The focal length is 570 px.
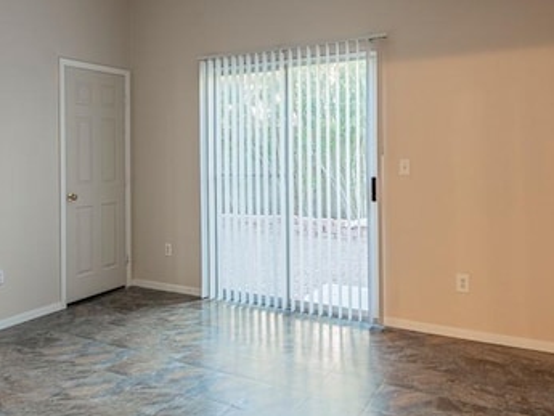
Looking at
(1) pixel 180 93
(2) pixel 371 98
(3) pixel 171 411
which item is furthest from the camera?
(1) pixel 180 93

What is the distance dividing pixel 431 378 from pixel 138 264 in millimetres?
3199

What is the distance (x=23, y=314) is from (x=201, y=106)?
2278mm

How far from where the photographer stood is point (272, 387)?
314cm

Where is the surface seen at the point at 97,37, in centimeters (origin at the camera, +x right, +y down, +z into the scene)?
(-158, -149, 499)

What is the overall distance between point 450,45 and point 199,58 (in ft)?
7.07

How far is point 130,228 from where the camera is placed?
5.52m

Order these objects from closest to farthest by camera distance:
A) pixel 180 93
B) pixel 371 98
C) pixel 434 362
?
1. pixel 434 362
2. pixel 371 98
3. pixel 180 93

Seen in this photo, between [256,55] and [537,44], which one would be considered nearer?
[537,44]

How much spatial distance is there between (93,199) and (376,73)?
267 cm

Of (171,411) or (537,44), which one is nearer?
(171,411)

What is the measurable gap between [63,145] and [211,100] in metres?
1.31

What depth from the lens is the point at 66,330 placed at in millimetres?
4153

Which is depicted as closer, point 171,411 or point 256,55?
point 171,411

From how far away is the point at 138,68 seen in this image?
17.7ft

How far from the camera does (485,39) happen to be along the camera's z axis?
3919 millimetres

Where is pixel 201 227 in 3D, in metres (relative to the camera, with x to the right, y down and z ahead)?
(-0.69, 0.18, 5.13)

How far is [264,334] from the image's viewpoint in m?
4.09

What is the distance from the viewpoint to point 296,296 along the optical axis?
469 cm

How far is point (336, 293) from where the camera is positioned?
4.49 metres

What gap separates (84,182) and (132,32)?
154 cm

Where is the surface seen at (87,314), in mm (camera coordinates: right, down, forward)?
(-1552, 868, 4573)

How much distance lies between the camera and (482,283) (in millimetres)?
4000
